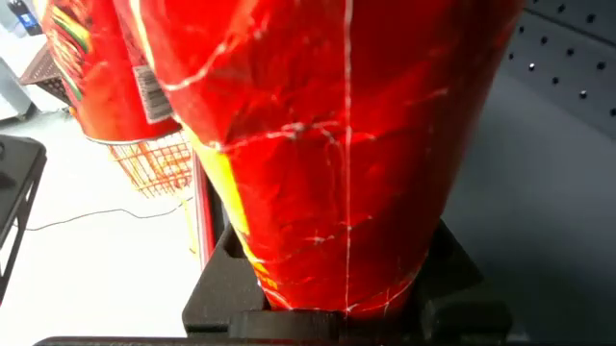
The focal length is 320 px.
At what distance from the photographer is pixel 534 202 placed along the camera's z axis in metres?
0.212

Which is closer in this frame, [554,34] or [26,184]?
[554,34]

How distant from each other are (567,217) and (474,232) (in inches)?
2.39

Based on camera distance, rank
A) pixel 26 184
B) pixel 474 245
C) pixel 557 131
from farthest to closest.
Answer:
pixel 26 184 → pixel 557 131 → pixel 474 245

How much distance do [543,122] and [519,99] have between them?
0.099ft

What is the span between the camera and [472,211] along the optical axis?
0.212 meters

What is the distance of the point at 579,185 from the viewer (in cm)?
21.7

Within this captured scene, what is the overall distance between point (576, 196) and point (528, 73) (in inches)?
4.27

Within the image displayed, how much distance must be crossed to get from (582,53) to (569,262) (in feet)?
0.473

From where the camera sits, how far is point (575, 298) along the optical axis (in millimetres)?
170

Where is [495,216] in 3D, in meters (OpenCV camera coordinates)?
(0.124, 0.029, 0.208)

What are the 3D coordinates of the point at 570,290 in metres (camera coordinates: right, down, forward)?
(0.144, 0.065, 0.172)

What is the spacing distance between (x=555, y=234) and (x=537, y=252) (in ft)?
0.065

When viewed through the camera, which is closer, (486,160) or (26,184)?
(486,160)

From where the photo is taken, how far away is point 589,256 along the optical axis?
0.601 ft

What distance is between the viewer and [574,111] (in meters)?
0.230

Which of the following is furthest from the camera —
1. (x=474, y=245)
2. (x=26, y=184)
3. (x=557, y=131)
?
(x=26, y=184)

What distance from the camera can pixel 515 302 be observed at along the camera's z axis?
0.172 metres

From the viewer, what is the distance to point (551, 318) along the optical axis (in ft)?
0.541

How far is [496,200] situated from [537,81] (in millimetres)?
114

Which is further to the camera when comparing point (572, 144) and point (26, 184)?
point (26, 184)

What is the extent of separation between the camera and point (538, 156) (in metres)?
0.238

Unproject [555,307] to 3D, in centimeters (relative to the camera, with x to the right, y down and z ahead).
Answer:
(13.3, 7.2, 16.8)
